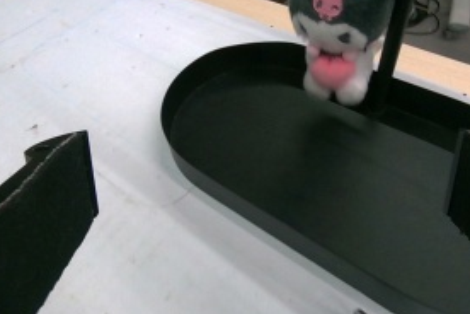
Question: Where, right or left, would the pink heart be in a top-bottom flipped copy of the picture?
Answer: right

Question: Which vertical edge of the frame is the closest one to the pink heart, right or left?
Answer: right

